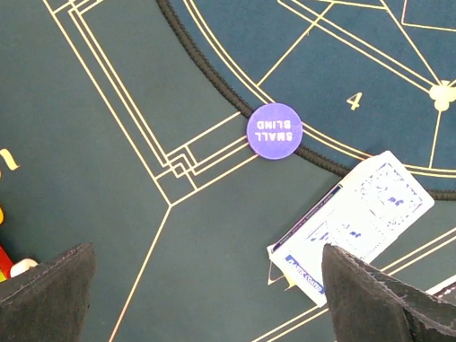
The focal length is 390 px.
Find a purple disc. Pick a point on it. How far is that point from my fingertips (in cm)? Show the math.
Where the fingertips would meet: pixel (207, 251), depth ≈ 14.8 cm
Purple disc: pixel (274, 127), depth ≈ 32.6 cm
Forward = object depth − fingertip depth = 32.6 − 14.8 = 17.8 cm
Right of the fingertips ≈ 4.6 cm
Down from the fingertips ≈ -7.6 cm
Distance = √(forward² + right² + down²) = √(17.8² + 4.6² + (-7.6)²) = 19.9 cm
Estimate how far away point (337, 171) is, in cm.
33.8
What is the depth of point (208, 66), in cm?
32.4
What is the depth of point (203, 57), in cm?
32.3
